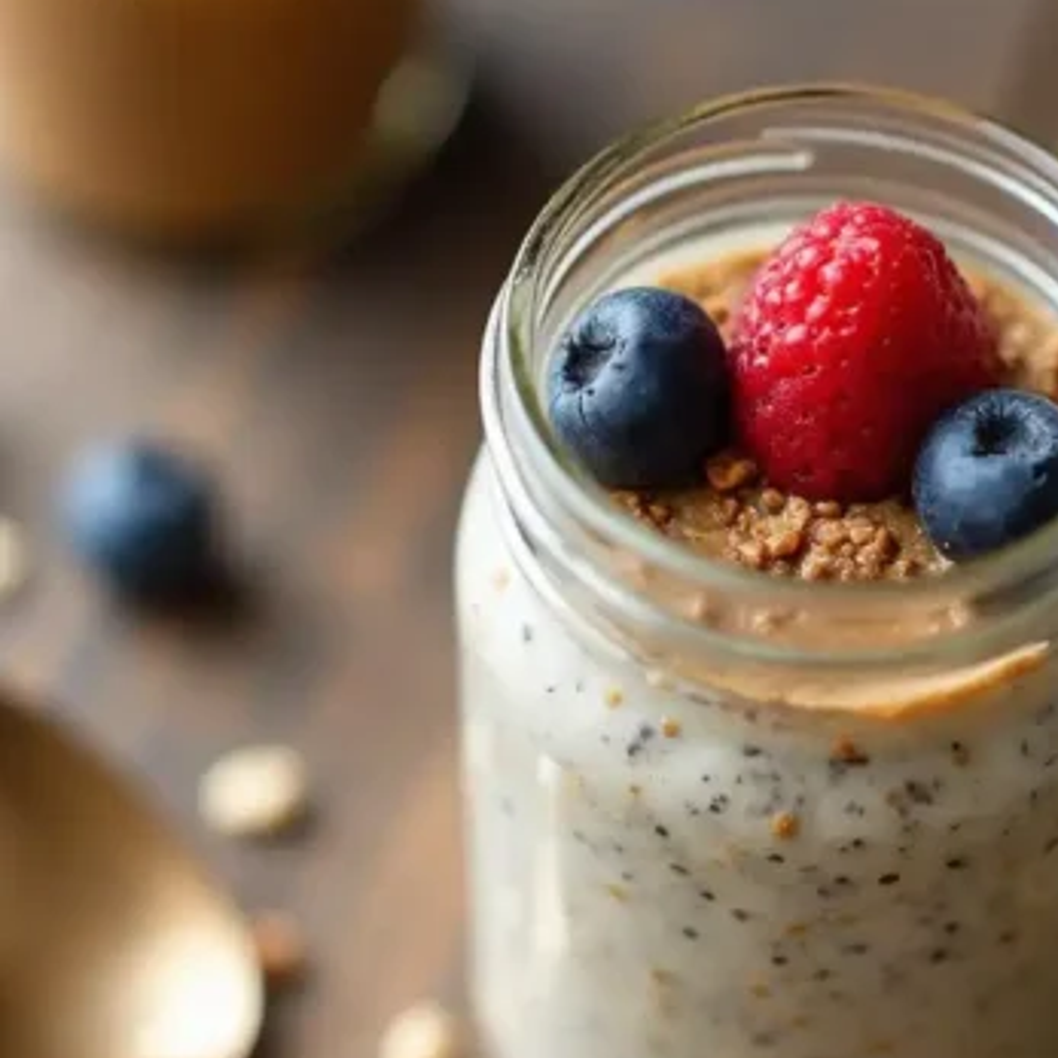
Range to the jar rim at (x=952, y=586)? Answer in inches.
The depth is 15.3 in.

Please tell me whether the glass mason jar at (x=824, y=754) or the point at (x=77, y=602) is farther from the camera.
The point at (x=77, y=602), it's more distant.

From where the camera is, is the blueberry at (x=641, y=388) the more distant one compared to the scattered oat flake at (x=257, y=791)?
No

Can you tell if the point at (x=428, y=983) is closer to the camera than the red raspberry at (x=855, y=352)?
No

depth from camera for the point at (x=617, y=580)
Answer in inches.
15.8 in, roughly.

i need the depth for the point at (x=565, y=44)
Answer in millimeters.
589 mm or so.

